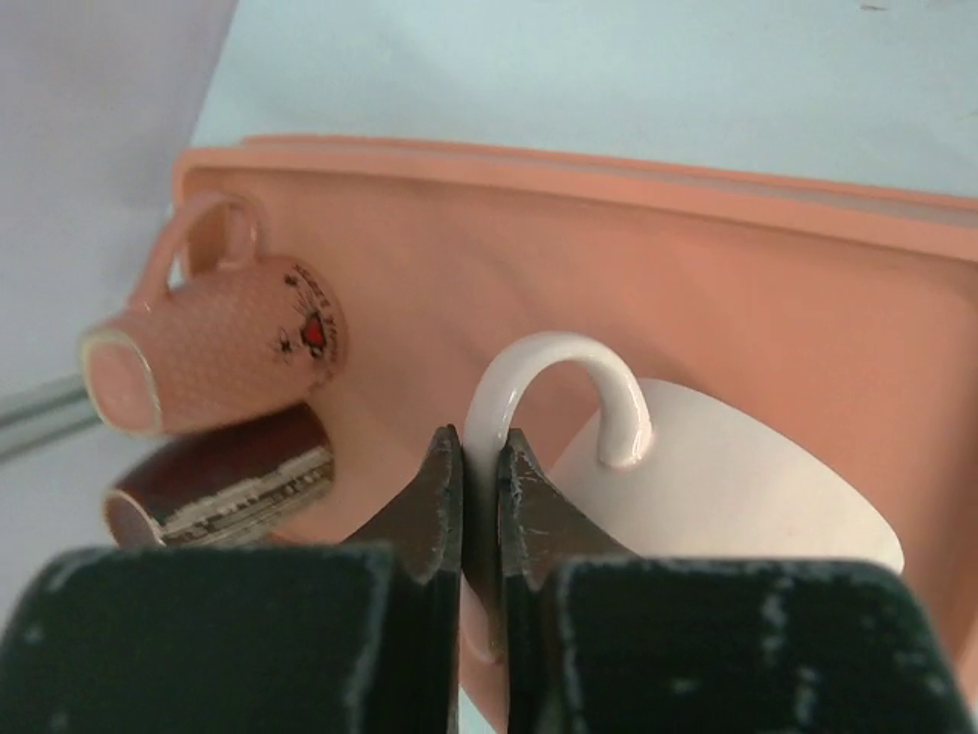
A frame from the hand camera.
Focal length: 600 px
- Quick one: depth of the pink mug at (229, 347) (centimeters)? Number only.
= 22.6
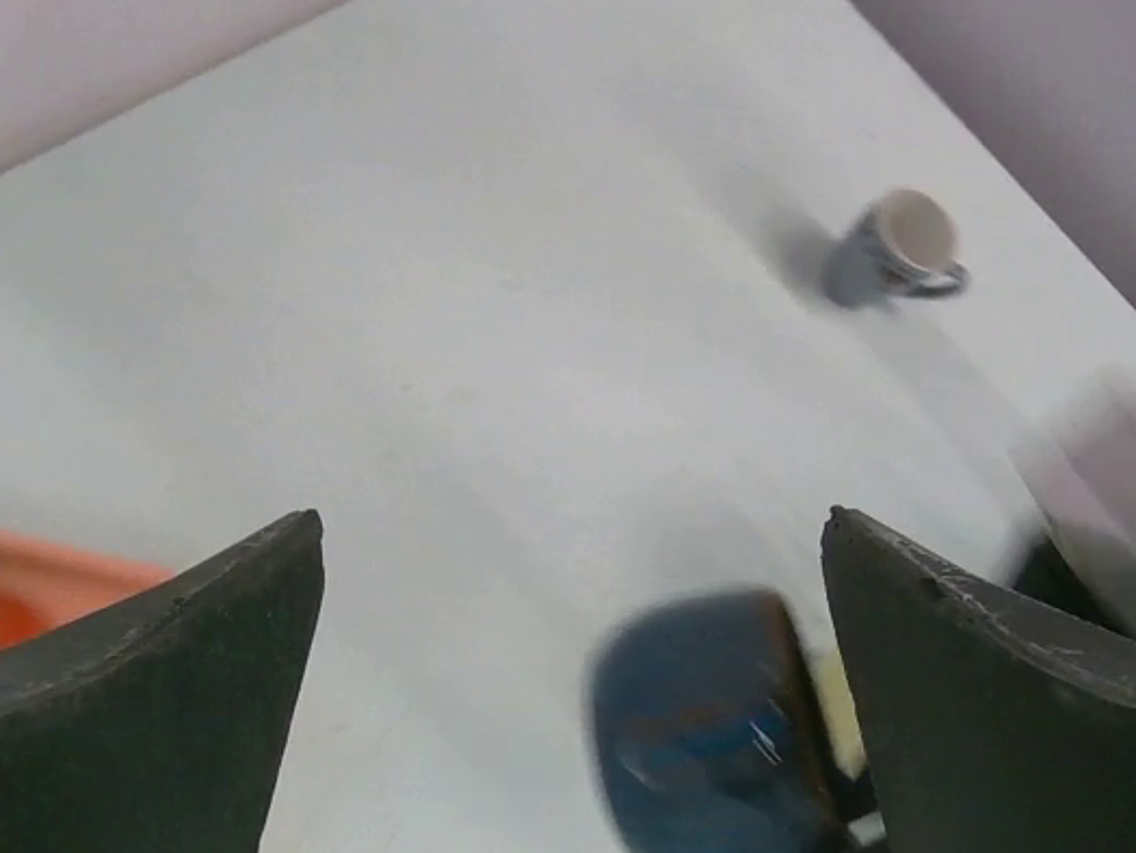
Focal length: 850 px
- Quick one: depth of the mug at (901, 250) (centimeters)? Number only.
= 60.4
